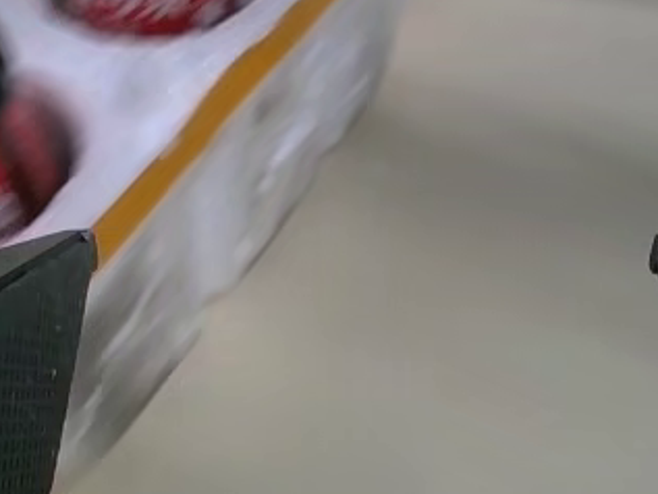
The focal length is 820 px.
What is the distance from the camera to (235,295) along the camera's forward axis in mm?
287

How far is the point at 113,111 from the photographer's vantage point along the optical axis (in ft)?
0.681

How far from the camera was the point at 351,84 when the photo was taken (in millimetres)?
313

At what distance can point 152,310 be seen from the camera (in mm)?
231

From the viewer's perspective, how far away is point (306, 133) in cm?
28.5

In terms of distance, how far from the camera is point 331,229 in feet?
1.002

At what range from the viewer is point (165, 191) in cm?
20.6

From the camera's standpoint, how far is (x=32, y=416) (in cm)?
8.1

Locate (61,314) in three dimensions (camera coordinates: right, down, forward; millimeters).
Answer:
(-30, 8, 92)

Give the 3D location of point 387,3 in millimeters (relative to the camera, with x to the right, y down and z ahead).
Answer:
(23, -96, 318)

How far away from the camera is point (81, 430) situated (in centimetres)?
22.5

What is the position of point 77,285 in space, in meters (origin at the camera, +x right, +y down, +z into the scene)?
(-0.030, 0.005, 0.098)
